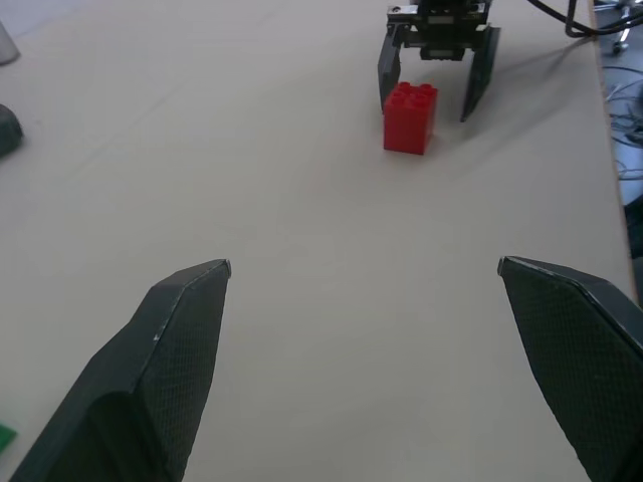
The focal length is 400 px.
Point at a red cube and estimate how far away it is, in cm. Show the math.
Pixel: (409, 105)
Edges: (404, 151), (412, 86)
Size in pixels = √((412 - 404)² + (151 - 86)²) = 65 px
Actual size ≈ 4.6 cm
Depth = focal length · actual size / size in pixels = 400 · 4.6 / 65 = 28.3 cm
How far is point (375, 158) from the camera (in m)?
0.29
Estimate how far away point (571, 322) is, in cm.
7.4
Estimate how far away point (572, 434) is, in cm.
7.2
